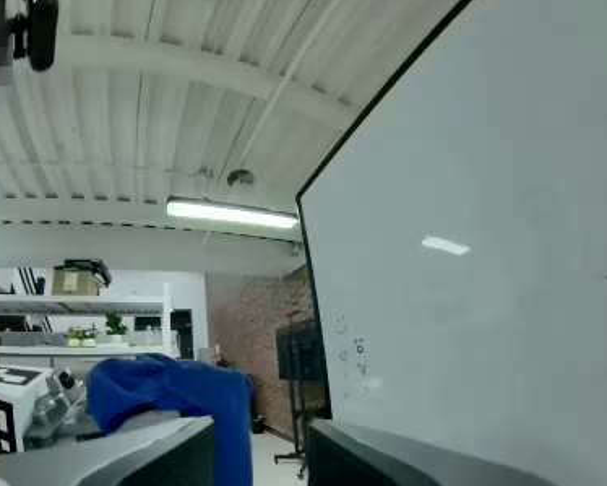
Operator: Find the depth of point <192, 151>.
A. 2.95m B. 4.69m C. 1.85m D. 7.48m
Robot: C
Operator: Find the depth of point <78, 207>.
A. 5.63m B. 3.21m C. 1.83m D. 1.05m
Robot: C
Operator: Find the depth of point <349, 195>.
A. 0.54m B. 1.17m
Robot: A
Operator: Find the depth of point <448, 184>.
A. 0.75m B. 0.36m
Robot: B
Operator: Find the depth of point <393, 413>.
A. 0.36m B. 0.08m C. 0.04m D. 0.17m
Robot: A
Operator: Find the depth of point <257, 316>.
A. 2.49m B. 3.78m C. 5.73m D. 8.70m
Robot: B
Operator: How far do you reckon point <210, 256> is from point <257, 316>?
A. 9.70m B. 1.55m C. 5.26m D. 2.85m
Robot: B
